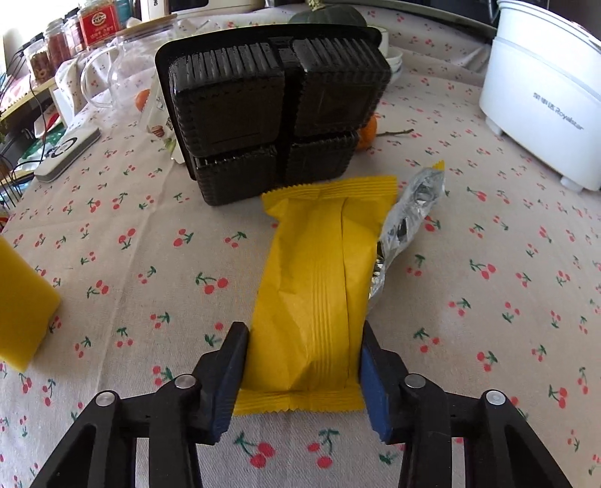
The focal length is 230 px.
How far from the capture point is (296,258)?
10.8 centimetres

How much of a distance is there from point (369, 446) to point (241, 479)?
5.3cm

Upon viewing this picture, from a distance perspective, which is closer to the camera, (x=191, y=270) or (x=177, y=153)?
(x=191, y=270)

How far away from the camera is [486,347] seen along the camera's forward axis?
99mm

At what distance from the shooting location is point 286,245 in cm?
11.2

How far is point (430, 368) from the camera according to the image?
0.337 ft

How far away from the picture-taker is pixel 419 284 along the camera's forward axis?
4.94 inches

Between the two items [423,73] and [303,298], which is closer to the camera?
[303,298]

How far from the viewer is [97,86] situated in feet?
1.149

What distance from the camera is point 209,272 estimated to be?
0.139m

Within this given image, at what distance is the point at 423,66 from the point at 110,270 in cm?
49.2

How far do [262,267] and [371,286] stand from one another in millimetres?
60

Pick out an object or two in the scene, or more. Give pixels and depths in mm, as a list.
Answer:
- black plastic tray (271, 109): 108 mm
- torn silver foil wrapper (413, 214): 109 mm
- yellow snack wrapper (316, 263): 103 mm

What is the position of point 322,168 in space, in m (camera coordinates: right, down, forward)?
(0.014, -0.053, 0.166)

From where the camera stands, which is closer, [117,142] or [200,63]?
[200,63]

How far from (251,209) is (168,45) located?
0.108 meters

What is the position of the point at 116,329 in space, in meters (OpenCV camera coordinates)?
(-0.097, 0.040, 0.116)

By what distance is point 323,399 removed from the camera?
94mm
